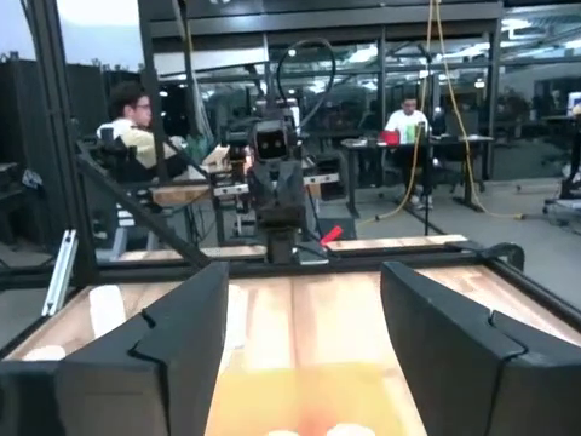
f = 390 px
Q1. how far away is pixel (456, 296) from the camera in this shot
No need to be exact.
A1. Roughly 8 centimetres

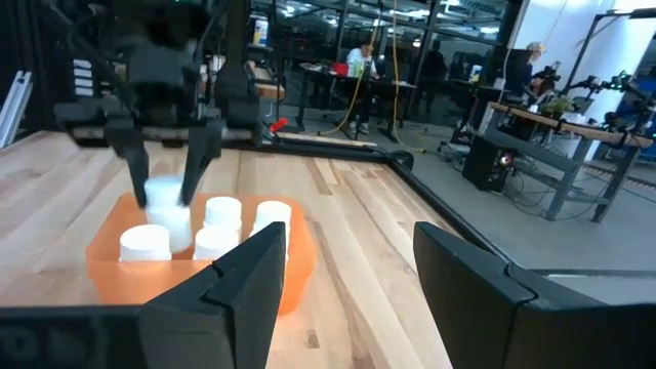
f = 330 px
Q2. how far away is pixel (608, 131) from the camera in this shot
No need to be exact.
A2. Roughly 280 centimetres

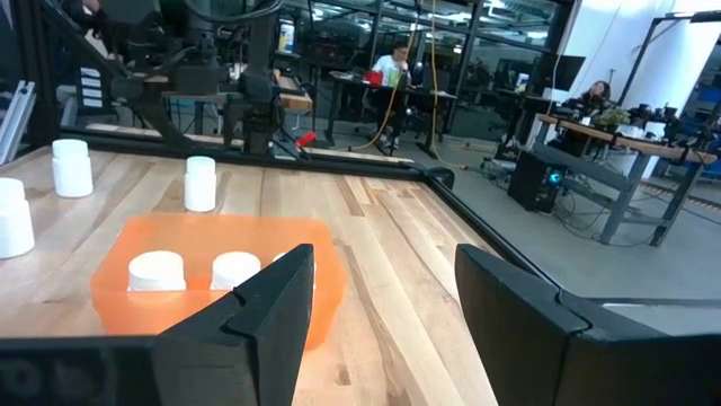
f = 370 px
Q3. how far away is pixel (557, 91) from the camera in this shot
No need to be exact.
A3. Roughly 356 centimetres

